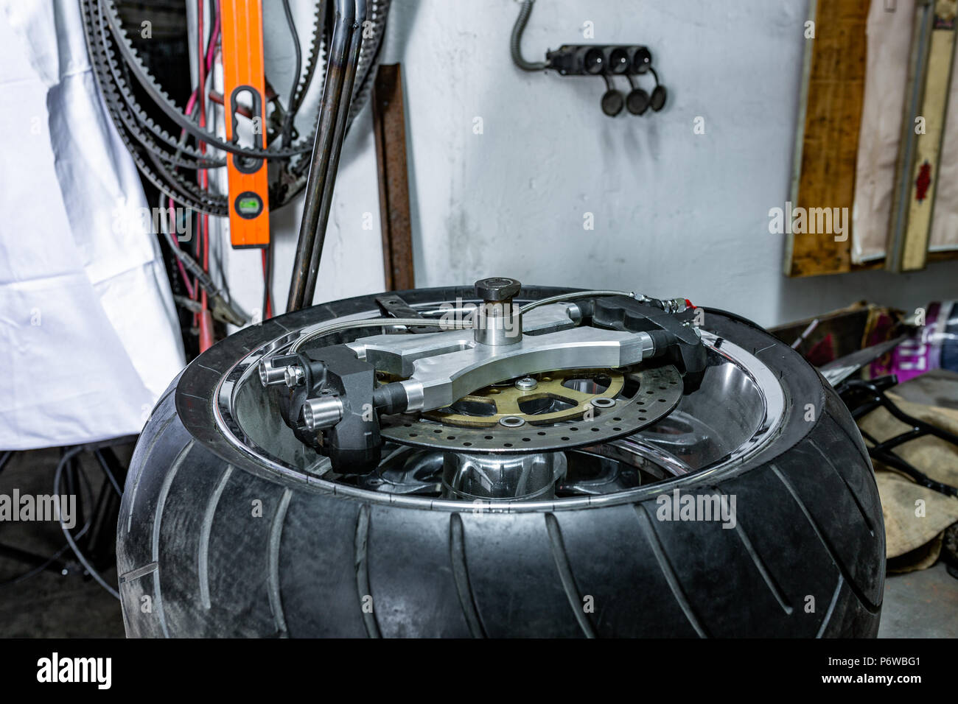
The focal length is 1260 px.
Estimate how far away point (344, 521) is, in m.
0.99
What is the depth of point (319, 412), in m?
1.07
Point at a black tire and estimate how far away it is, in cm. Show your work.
Location: (497, 557)
Edge pixels: (118, 534), (882, 534)
Apparent span = 882 - 118 = 764 px
Actual span: about 60.6 cm
Distance from the camera = focal length * actual span / apparent span = 1260 * 60.6 / 764 = 99.9 cm
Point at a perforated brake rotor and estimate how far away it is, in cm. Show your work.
Location: (547, 431)
Edge pixels: (383, 437), (679, 397)
Apparent span = sqrt((679 - 383)^2 + (437 - 397)^2) = 299 px
Actual span: about 26.9 cm
Distance from the camera = focal length * actual span / apparent span = 1260 * 26.9 / 299 = 113.4 cm
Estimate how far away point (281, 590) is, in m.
0.98
